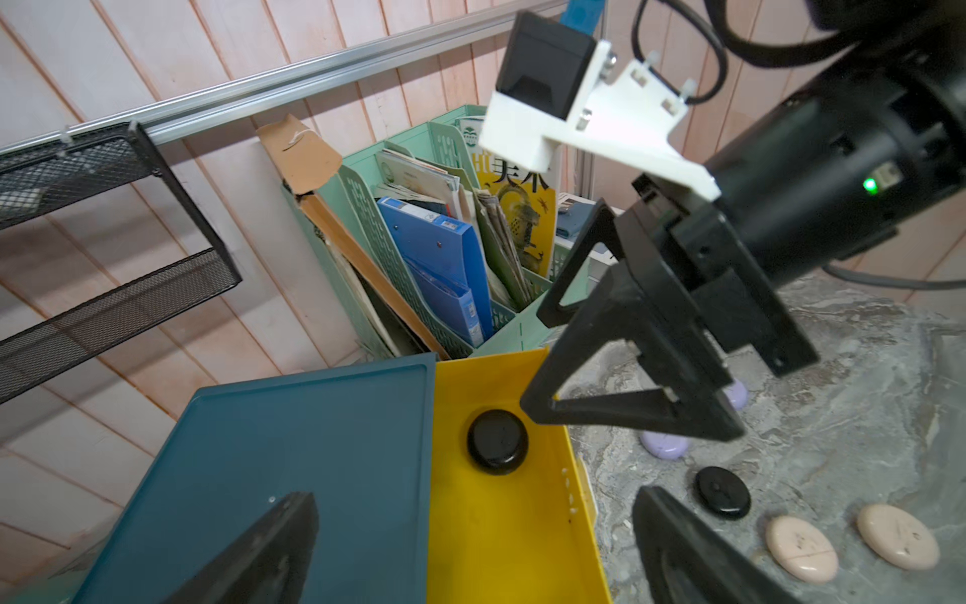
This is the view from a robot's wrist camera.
How far is the pulled-out yellow plastic drawer at (511, 527) from the end effector fingertips?

16.4 cm

